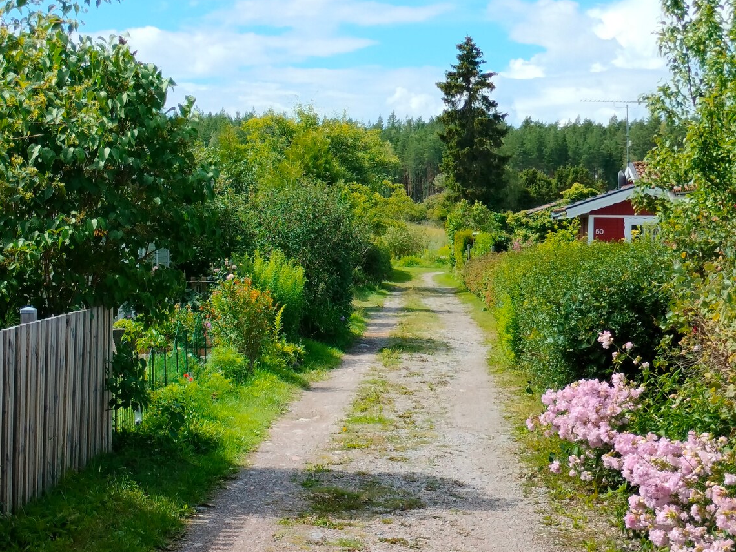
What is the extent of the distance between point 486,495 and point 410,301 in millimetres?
23319

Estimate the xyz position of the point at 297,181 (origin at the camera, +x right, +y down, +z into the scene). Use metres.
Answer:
(-2.01, -2.70, 22.15)

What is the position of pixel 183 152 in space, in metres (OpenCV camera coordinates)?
(-1.81, -1.21, 7.56)

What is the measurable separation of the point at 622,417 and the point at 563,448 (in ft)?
3.37

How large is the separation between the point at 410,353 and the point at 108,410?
10344mm

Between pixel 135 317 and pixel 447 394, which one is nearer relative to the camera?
pixel 135 317

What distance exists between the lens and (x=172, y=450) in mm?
7773

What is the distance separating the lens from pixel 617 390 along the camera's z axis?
6.88 metres

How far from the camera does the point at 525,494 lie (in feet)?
24.5

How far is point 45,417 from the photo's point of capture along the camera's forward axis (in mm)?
6088

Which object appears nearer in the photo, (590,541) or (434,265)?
(590,541)

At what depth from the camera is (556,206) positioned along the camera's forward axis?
4081cm

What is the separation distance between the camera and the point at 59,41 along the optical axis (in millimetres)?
6746

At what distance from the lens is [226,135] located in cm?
4726

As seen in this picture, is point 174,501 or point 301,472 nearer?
point 174,501

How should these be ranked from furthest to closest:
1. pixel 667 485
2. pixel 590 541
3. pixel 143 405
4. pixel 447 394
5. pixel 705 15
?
pixel 447 394, pixel 705 15, pixel 143 405, pixel 590 541, pixel 667 485

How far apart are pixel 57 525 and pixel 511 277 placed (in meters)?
12.0

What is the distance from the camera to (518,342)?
47.9ft

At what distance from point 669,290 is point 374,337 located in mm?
12657

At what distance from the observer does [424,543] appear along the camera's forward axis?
6.08 metres

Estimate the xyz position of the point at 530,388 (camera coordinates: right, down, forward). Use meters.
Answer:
(2.43, 1.69, 11.62)

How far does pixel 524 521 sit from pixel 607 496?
0.90 m

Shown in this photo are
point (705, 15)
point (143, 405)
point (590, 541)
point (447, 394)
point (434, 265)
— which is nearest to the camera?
point (590, 541)
